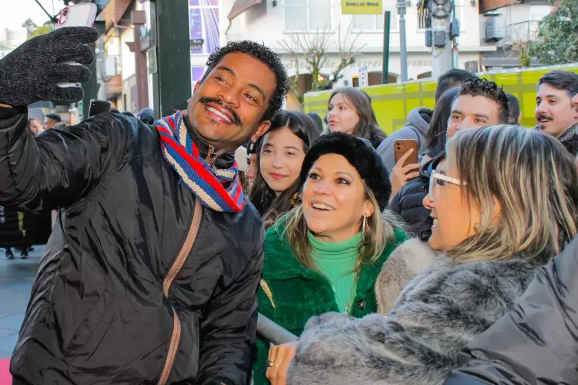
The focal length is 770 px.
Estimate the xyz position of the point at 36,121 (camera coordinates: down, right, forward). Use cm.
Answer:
(-116, -413, 1250)

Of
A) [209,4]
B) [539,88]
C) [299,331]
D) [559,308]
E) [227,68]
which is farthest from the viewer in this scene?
[209,4]

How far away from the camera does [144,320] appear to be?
2.08 metres

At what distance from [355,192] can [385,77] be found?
12691 millimetres

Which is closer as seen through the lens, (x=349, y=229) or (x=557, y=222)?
(x=557, y=222)

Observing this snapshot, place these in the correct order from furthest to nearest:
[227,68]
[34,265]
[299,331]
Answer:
[34,265] → [299,331] → [227,68]

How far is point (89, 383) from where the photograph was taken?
2047 mm

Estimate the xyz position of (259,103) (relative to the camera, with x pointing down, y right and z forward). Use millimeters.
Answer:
(-299, -99, 2575)

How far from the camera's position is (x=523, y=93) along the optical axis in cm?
705

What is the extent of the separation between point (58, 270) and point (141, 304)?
0.25 m

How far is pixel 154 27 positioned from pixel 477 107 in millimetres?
3233

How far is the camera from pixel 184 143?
7.40 ft

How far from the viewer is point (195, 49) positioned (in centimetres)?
3247

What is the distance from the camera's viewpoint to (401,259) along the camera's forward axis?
293 centimetres

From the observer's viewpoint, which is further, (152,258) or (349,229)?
(349,229)

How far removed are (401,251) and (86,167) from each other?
136 centimetres

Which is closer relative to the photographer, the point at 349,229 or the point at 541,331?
the point at 541,331

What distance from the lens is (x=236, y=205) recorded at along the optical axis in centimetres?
228

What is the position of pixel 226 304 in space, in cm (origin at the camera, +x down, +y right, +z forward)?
(34, -19, 235)

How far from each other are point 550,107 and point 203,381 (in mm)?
3642

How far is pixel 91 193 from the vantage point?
6.97 feet

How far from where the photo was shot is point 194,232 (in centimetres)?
219

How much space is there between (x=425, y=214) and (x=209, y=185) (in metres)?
2.25
